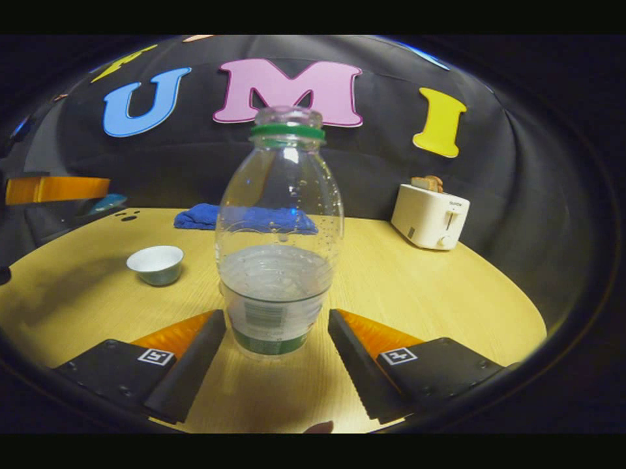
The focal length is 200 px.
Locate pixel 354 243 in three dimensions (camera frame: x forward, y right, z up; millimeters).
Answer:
(430, 92, -22)

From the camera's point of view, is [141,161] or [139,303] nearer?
[139,303]

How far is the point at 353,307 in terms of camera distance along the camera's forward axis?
9.17 inches

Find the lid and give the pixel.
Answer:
(108, 202)

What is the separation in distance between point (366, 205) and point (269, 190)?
565mm

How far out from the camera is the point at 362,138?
46.5 cm

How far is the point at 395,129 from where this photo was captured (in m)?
0.442

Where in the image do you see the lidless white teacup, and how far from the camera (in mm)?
(156, 264), 234 mm

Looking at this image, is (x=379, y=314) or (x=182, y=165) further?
(x=182, y=165)

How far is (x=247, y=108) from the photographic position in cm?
37.8

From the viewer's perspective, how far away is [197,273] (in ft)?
0.823

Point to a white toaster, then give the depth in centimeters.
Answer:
(430, 223), 44.0 centimeters

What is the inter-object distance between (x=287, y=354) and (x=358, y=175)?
53.5cm

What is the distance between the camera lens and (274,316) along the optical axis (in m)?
0.106

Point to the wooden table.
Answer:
(413, 293)

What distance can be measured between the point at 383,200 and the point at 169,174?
69.8 cm

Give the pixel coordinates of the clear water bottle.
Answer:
(279, 247)

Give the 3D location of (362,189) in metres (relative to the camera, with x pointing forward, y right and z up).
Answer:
(0.573, 0.156, 0.157)

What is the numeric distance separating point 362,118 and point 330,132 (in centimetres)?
11.4

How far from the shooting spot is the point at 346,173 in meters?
0.537

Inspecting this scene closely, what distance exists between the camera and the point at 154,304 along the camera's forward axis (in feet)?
0.550

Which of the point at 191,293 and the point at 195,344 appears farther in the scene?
the point at 191,293
